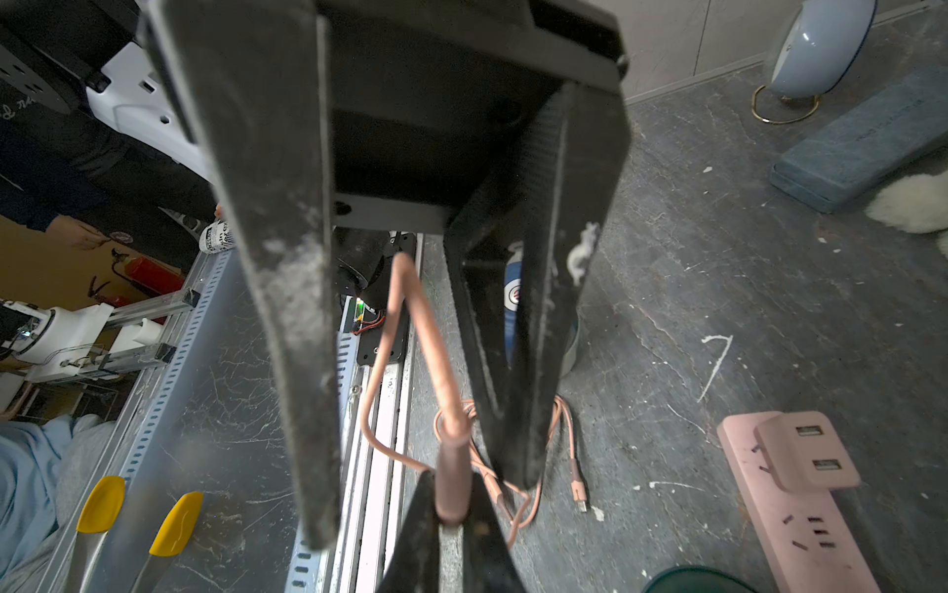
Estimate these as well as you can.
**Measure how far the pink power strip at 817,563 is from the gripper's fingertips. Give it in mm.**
around 280 millimeters

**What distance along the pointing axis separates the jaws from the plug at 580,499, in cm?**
around 12.3 centimeters

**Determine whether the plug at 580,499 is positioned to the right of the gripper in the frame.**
yes

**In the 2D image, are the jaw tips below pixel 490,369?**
yes

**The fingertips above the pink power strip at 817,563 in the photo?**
yes

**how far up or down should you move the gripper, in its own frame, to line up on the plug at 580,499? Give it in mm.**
down: 188 millimeters

